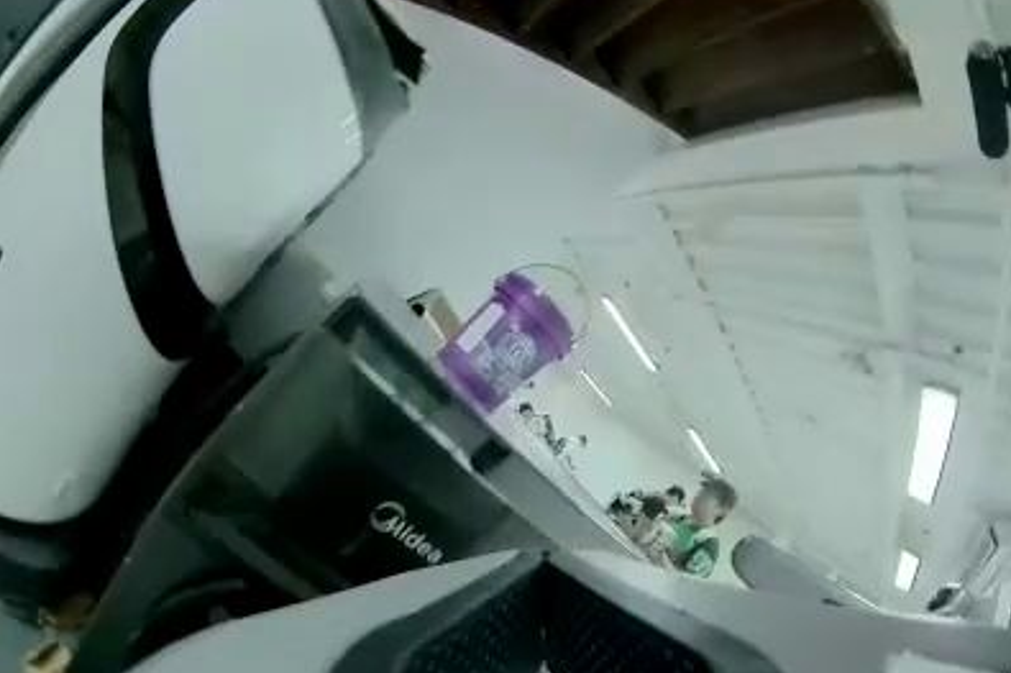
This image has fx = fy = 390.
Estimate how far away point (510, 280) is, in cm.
58.7
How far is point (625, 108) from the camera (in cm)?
172.2
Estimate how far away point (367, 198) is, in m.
1.441
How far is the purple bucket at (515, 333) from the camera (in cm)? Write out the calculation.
Actual size ≈ 12.8 cm
Opposite edges: (478, 311), (530, 378)
Apparent size = √((530 − 478)² + (378 − 311)²) = 85 px
Distance from the camera = focal length × actual size ÷ apparent size = 390 × 12.8 ÷ 85 = 58.7 cm
